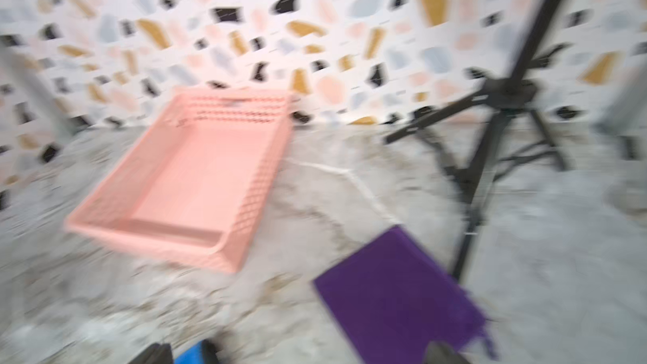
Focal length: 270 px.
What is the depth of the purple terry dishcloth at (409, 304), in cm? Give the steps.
Physical span ≈ 14.1 cm
Edge pixels: (353, 345), (450, 276)
Span in pixels = √((450 - 353)² + (345 - 276)²) = 119 px
Distance from the camera = focal length × physical span / span in pixels = 270 × 14.1 / 119 = 32.0 cm
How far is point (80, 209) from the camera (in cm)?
39.2
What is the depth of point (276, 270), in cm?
38.9
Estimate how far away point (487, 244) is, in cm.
36.9
